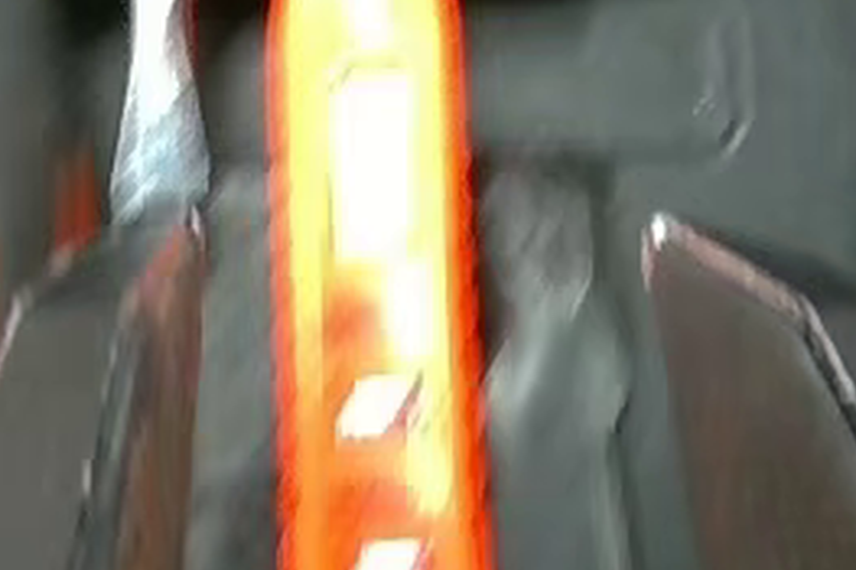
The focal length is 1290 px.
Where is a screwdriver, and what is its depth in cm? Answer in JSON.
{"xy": [388, 542], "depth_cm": 12.6}
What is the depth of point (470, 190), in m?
0.14
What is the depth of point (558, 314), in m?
0.14
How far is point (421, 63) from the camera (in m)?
0.14
